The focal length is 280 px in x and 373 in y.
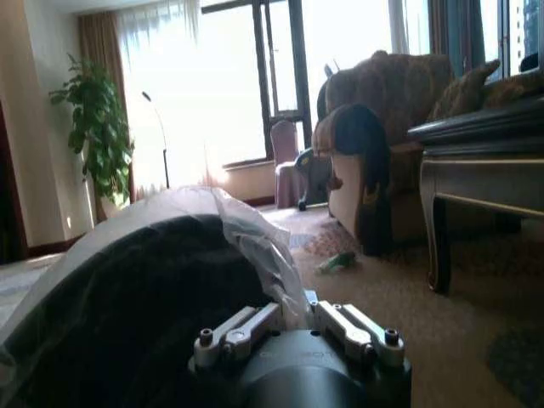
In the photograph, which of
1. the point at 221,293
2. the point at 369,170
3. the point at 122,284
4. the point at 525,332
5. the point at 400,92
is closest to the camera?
the point at 122,284

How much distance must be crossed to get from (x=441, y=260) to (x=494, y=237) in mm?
731

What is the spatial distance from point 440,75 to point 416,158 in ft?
2.990

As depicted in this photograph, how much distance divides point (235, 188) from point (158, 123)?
1.306 meters

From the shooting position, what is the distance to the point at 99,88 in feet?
10.519

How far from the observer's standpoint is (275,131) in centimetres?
400.6

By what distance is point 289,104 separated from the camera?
162.82 inches

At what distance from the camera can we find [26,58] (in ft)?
9.873

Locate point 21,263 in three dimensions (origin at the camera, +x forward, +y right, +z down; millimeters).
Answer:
(2990, -2740, 436)

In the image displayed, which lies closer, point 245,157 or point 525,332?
point 525,332

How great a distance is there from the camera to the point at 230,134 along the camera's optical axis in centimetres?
421.2

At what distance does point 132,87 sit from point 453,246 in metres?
4.198

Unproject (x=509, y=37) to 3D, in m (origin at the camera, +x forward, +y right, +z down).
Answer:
(2.615, 2.237, -1.223)

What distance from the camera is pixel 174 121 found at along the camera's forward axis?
4007mm

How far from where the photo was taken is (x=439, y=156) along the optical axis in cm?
101.5

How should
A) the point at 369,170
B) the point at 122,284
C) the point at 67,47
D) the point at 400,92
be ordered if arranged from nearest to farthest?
the point at 122,284 < the point at 369,170 < the point at 400,92 < the point at 67,47

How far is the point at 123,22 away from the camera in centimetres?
392.1

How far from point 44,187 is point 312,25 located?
3.793 metres

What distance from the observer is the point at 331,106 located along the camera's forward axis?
2.080 metres

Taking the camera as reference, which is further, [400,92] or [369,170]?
[400,92]

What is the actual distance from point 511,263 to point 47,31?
180.26 inches

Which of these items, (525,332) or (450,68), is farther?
(450,68)

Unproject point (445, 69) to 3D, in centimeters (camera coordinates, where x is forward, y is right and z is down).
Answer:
(203.9, 127.5, -78.1)
